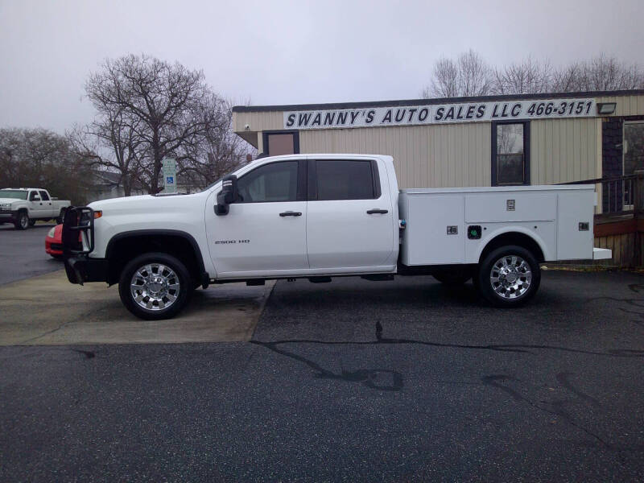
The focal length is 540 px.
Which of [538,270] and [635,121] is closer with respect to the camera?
[538,270]

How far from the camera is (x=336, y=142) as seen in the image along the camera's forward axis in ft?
47.1

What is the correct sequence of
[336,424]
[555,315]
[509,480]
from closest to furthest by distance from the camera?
[509,480]
[336,424]
[555,315]

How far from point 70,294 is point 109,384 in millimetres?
4957

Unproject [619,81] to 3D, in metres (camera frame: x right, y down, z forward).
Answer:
(18.35, -9.86, 33.09)

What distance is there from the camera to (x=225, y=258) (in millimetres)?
6707

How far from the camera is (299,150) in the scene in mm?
14375

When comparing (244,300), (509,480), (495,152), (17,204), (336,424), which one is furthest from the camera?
(17,204)

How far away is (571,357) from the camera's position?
5145 millimetres

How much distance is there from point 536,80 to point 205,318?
105 feet

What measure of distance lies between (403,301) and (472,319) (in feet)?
4.42

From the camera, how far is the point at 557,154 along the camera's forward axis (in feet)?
47.1

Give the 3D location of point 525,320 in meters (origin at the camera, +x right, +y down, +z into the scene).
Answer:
(2.50, 0.97, 6.59)

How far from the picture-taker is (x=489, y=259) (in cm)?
706

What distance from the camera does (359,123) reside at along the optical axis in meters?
14.2

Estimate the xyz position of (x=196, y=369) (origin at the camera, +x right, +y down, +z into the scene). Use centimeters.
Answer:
(-115, 117, 492)

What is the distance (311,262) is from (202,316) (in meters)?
1.60

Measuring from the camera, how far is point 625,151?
14727 mm

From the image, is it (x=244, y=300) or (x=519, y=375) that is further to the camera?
(x=244, y=300)

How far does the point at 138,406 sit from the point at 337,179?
3945 millimetres

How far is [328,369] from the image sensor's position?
16.0 feet

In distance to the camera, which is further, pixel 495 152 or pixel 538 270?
pixel 495 152

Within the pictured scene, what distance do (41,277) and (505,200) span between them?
8.94 metres
